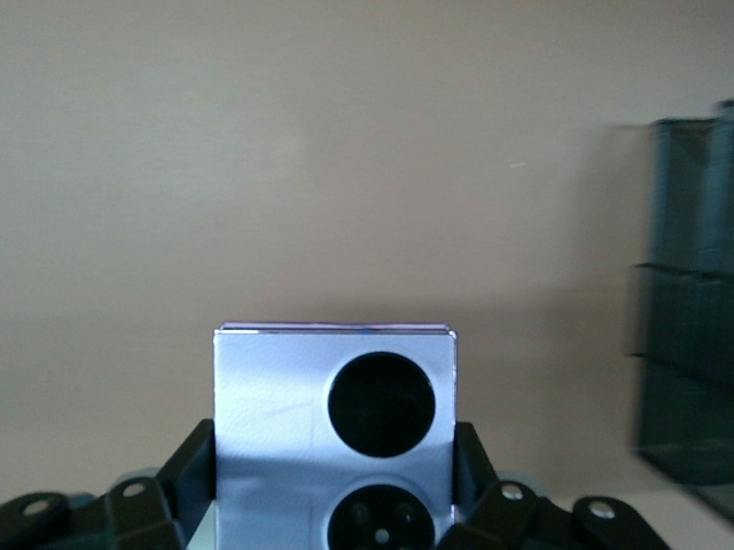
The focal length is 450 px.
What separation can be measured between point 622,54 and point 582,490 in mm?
419

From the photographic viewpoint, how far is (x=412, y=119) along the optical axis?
0.382m

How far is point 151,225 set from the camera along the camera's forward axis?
0.366 m

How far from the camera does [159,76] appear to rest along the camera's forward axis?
0.354 metres

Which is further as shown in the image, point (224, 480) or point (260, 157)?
point (260, 157)

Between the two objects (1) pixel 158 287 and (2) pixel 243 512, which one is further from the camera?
(1) pixel 158 287

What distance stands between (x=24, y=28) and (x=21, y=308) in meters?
0.220

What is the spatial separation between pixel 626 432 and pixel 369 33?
44.7cm

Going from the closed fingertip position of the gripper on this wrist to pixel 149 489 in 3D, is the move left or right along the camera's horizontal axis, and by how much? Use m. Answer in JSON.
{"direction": "left", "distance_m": 0.044}

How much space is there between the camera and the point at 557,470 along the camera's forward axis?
1.426ft

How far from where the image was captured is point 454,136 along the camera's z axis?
38.8 cm

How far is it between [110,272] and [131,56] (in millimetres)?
174

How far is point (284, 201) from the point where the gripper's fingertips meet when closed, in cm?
25.4

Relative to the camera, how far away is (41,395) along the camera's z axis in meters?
0.369

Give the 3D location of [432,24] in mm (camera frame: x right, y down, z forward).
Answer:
(54, -215, 376)

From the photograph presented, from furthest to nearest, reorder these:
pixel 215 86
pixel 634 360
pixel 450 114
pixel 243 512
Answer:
1. pixel 634 360
2. pixel 450 114
3. pixel 215 86
4. pixel 243 512

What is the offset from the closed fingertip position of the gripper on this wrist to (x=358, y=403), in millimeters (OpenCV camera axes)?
(7, -21, -30)

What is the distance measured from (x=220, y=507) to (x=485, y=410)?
1.074 feet

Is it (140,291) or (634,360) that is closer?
(140,291)

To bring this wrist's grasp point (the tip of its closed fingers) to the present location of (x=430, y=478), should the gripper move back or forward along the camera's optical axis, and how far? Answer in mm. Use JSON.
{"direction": "back", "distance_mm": 29}

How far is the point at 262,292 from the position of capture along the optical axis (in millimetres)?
382

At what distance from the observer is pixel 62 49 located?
0.344 m

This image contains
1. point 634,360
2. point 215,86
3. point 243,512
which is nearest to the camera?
point 243,512

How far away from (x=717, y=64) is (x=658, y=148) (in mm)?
94

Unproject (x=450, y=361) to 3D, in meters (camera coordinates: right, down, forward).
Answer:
(0.025, 0.026, 0.136)

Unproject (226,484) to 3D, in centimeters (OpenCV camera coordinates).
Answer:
(-4.4, 6.4, 13.7)

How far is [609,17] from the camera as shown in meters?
0.393
